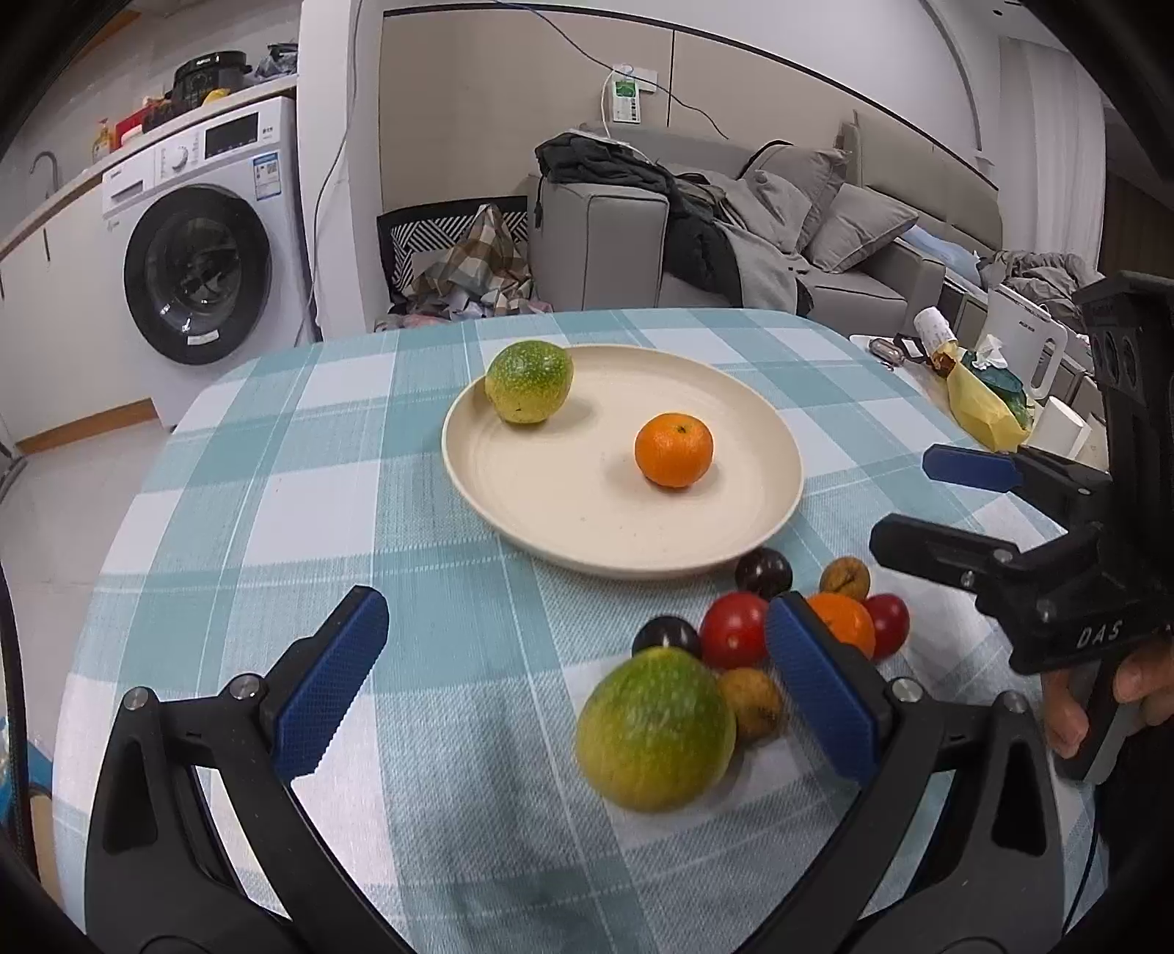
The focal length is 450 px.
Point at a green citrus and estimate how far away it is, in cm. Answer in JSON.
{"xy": [529, 382], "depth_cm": 24.7}
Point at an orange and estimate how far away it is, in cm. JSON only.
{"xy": [673, 450], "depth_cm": 21.9}
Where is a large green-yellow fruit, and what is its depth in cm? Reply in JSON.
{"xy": [655, 731], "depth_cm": 10.0}
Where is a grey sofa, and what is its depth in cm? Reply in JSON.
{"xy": [599, 245], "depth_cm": 85.3}
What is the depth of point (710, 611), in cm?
15.7
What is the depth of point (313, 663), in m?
0.07
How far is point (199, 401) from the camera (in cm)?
29.7
